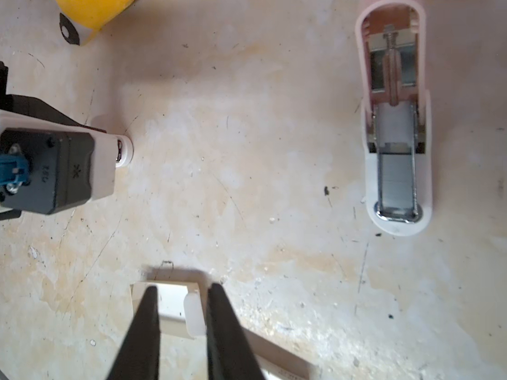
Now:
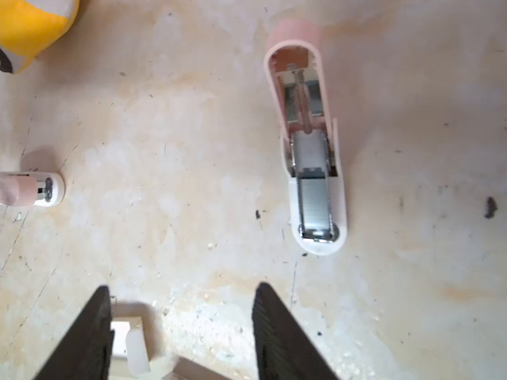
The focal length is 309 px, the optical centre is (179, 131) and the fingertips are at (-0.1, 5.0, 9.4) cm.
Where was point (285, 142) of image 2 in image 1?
[367, 114]
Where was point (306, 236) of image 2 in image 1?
[385, 214]
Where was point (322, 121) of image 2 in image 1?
[413, 92]
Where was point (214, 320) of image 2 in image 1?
[273, 293]
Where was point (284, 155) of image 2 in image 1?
[364, 128]
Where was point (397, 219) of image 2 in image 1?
[494, 204]
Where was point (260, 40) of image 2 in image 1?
[339, 8]
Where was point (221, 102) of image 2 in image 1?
[290, 74]
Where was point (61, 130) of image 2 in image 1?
[122, 101]
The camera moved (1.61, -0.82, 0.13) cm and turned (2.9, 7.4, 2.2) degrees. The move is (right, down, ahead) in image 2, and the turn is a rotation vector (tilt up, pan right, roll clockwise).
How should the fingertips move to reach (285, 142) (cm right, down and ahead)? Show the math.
In image 1: (367, 114)
Lens distortion: small
Corrected for the turn = (367, 114) rotated by (-2.9, -7.4, -2.2) degrees = (315, 124)
Shift in x = 315 - 285 = 30 px
Pixels from centre = 315 - 179 = 136 px
Depth = (focal length · move right - pixels from centre · move ahead) / shift = (309 · 1.61 - 136 · 0.13) / 30 = (497.49 - 17.68) / 30 = 479.81 / 30 = 16.0 cm
Right of the camera = (x - centre x) · depth / focal length = (285 - 179) · 16.0 / 309 = 5.5 cm
Down from the camera = (y - centre y) · depth / focal length = (142 - 131) · 16.0 / 309 = 0.6 cm
Offset = (right, down, depth) - fingertips = (5.5, 0.6, 16.0) - (-0.1, 5.0, 9.4) = (5.6, -4.4, 6.6) cm
Between the fingers? no
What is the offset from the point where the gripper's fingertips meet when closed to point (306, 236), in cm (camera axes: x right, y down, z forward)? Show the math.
In image 1: (385, 214)
Lens distortion: small
Corrected for the turn = (385, 214) rotated by (-2.9, -7.4, -2.2) degrees = (337, 217)
Shift in x = 337 - 306 = 31 px
Pixels from centre = 337 - 179 = 158 px
Depth = (focal length · move right - pixels from centre · move ahead) / shift = (309 · 1.61 - 158 · 0.13) / 31 = (497.49 - 20.54) / 31 = 476.95 / 31 = 15.4 cm
Right of the camera ≈ 6.4 cm
Down from the camera ≈ 4.9 cm
Offset = (right, down, depth) - fingertips = (6.4, 4.9, 15.4) - (-0.1, 5.0, 9.4) = (6.5, -0.1, 6.0) cm
Between the fingers? no
